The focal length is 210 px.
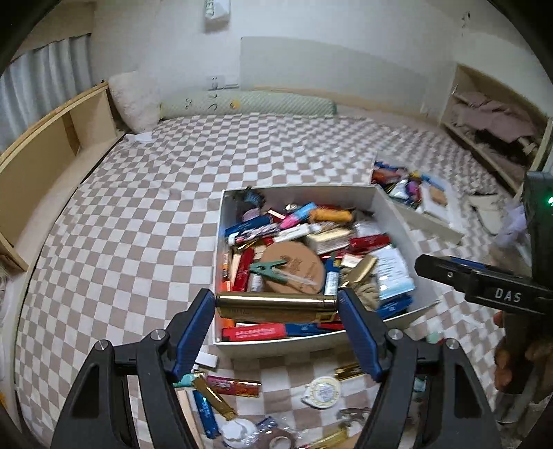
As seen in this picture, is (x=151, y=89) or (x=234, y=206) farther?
(x=151, y=89)

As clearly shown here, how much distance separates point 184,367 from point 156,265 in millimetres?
365

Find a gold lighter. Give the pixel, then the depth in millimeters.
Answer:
[277, 306], 115 millimeters

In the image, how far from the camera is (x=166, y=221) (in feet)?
1.48

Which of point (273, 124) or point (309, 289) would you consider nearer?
point (309, 289)

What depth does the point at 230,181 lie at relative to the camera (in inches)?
21.70

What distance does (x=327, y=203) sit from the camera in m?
0.41

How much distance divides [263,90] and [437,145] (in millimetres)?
1018

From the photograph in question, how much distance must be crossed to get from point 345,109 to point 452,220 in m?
0.87

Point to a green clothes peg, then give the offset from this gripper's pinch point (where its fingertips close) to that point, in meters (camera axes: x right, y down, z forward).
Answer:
(268, 268), offset (-0.007, 0.006, 0.139)

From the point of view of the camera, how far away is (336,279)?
284 millimetres

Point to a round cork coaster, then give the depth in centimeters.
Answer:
[294, 266], 29.6 centimeters

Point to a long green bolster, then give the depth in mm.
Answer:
[249,104], 877 mm

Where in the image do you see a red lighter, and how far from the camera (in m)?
(233, 385), 0.245 m

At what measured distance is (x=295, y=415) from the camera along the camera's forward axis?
0.731ft

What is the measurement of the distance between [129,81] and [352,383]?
1185 millimetres

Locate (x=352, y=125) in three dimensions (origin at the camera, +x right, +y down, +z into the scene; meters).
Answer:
(0.373, -0.530, 0.864)

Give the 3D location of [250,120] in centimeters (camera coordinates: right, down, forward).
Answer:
(-10.3, -51.0, 83.2)

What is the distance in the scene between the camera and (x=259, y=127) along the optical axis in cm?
78.9

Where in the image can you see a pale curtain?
[38, 79]

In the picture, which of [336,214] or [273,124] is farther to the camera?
[273,124]

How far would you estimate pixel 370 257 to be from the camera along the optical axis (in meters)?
0.29

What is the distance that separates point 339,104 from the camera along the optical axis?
1.02m
